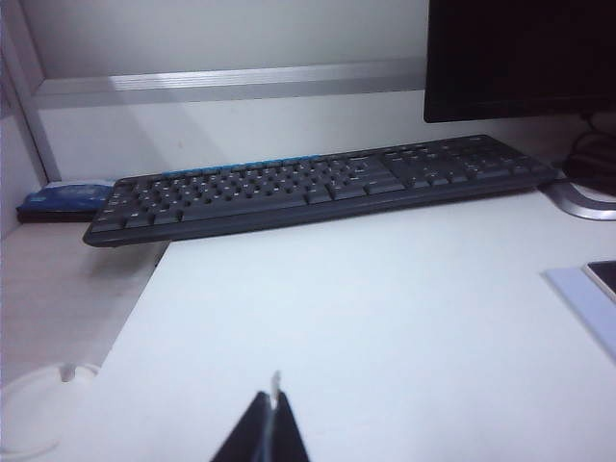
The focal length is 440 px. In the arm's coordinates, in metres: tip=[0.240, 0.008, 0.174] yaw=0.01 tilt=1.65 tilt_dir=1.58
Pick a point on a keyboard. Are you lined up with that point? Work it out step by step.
Keyboard: pixel (318, 182)
Where the gripper would land if lowered vertically: below the picture
Gap right in the picture ≈ 0.005 m
Gap up in the picture ≈ 0.345 m
Picture right, in the arm's axes = (cos(yaw), sin(yaw)) = (cos(0.01), sin(0.01)) = (1.000, 0.010)
Picture up, in the arm's axes = (-sin(yaw), cos(yaw)) = (-0.010, 1.000)
Move = gap right × picture right + gap up × picture up = 0.005 × (1.000, 0.010) + 0.345 × (-0.010, 1.000) = (0.002, 0.345) m
Target = tip + move = (0.240, 0.008) + (0.002, 0.345) = (0.242, 0.353) m
Distance to move = √(0.002² + 0.345²) = 0.345 m
Lined up (within 0.02 m)? 0.345 ≥ 0.02, so no
